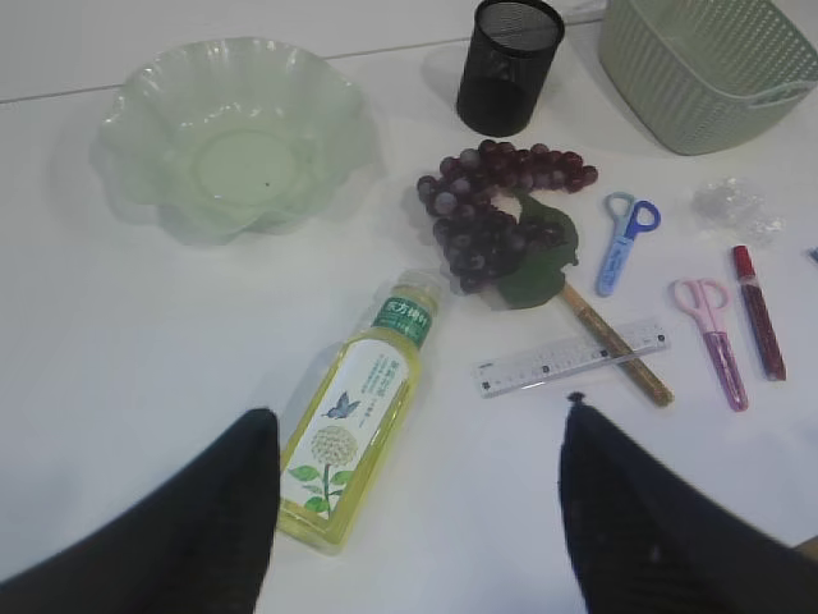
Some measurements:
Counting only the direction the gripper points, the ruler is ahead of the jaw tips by 35.2 centimetres.
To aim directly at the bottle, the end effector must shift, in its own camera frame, down.
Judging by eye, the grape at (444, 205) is 51.2 centimetres from the camera.
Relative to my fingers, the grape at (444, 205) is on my right.
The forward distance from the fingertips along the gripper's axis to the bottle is 22.5 centimetres.
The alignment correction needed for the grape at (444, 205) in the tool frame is 2.3 centimetres right and 5.0 centimetres down.
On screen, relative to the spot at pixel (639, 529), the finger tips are higher.
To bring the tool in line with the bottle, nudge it left.
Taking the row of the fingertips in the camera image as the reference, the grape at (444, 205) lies above it.
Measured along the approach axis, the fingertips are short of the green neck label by 32.0 centimetres.
